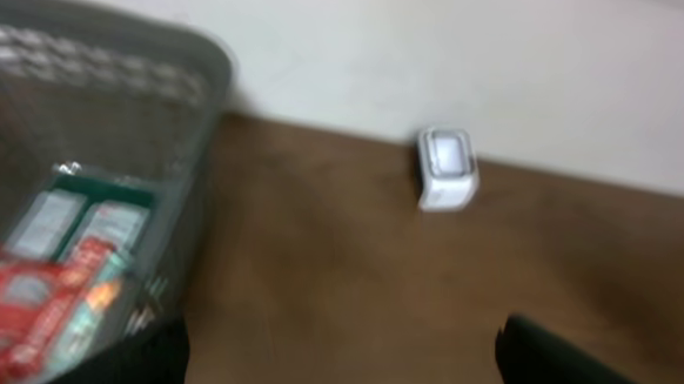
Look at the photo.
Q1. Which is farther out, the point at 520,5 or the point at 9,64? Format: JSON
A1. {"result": "point at 520,5"}

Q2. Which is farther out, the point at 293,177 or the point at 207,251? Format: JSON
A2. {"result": "point at 293,177"}

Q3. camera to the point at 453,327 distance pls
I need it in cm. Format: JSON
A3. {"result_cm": 56.5}

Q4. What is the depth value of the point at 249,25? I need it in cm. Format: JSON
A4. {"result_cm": 57.6}

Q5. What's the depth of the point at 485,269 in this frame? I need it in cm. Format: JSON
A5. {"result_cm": 63.5}

